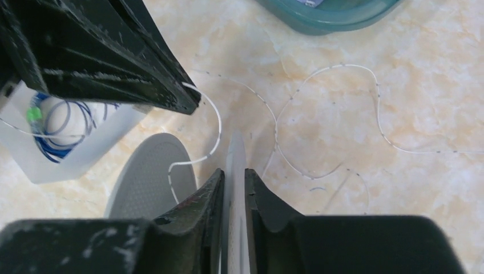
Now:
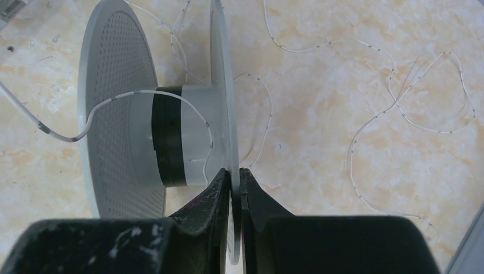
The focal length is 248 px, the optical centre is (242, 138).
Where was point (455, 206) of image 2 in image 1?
out of view
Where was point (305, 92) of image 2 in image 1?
[419, 196]
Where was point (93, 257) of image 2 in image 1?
on the gripper
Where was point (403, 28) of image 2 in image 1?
out of view
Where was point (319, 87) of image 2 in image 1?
[438, 191]
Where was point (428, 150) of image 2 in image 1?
out of view
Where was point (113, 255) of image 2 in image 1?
on the gripper
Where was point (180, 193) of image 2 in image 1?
out of view
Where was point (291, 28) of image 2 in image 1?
[407, 125]
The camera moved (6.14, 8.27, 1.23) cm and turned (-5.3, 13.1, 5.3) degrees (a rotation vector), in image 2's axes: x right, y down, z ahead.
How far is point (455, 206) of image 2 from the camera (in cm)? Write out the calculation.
Match in image 1: out of view, so can't triangulate
Depth by eye ~ 36.0 cm
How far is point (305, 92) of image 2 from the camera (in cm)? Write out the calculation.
Match in image 1: (419, 196)
Lens distortion: small
Without the rotation = (419, 196) rotated by (5.3, -13.1, -5.3) degrees = (346, 155)
Shift in y = 155 - 92 = 63 px
Pixels from centre = 155 - 138 = 17 px
Depth = (focal length * move down - pixels from centre * move ahead) / shift = (248 * 8.27 - 17 * 1.23) / 63 = (2050.96 - 20.91) / 63 = 2030.05 / 63 = 32.2 cm
